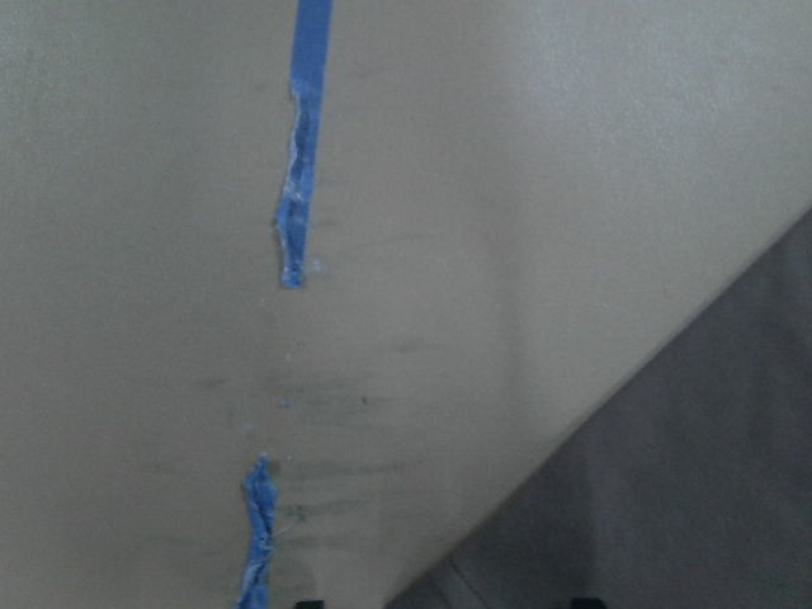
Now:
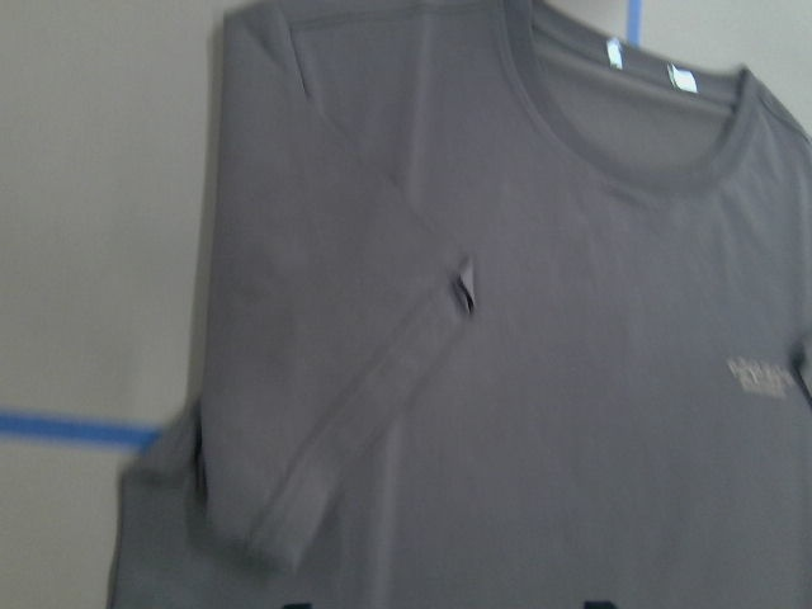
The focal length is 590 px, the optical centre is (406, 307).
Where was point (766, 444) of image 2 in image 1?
out of view
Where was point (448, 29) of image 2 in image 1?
out of view
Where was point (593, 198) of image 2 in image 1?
out of view
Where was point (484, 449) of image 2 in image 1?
out of view
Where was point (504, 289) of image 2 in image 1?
out of view
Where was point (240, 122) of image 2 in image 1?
out of view
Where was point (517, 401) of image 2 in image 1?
out of view
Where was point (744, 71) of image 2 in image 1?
out of view
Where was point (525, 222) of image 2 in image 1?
out of view
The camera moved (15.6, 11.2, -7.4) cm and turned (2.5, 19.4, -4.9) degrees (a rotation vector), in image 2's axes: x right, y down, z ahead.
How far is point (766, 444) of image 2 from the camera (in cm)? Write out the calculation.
In image 1: out of view, so can't triangulate
Estimated depth ≈ 36.1 cm
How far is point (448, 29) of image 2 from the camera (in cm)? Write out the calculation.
In image 1: out of view, so can't triangulate
Estimated depth ≈ 32.6 cm
